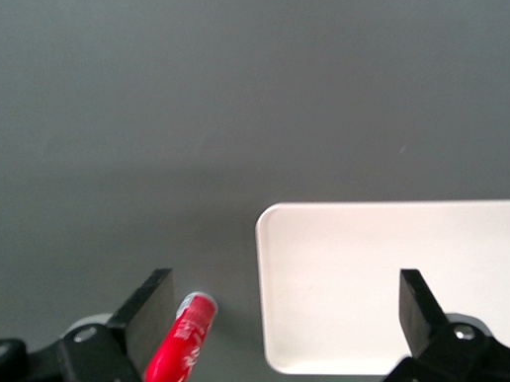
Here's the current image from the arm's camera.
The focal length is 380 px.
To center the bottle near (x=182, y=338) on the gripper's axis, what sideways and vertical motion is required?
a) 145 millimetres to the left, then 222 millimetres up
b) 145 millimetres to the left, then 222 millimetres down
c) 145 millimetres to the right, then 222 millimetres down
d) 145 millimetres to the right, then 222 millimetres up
b) 145 millimetres to the left, then 222 millimetres down
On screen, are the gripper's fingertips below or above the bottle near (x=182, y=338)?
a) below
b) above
b) above
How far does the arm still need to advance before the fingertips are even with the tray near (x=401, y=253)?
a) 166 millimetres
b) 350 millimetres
b) 350 millimetres
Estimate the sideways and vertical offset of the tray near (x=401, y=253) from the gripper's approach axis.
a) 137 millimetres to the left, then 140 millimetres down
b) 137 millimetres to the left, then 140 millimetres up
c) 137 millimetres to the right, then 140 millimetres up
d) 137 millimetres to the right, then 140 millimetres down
d) 137 millimetres to the right, then 140 millimetres down
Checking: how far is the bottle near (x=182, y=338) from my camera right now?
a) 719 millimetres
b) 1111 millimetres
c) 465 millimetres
c) 465 millimetres
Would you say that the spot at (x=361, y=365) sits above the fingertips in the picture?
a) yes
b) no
b) no
